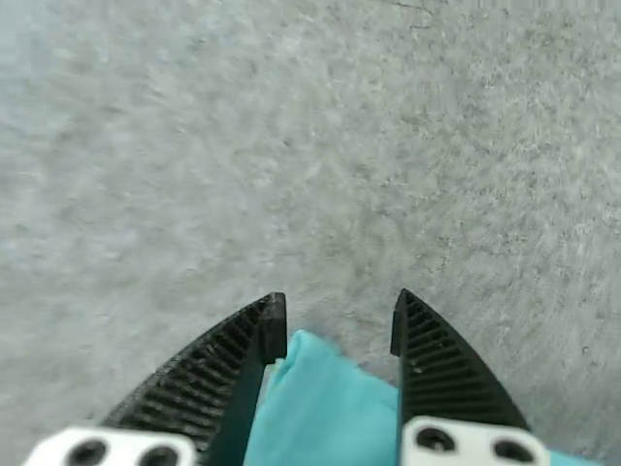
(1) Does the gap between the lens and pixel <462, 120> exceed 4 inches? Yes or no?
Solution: Yes
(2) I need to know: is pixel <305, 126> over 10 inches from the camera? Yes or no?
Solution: No
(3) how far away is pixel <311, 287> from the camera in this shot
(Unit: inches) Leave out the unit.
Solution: 7.4
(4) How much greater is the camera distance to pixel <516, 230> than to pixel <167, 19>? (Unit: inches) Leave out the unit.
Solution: 1.3
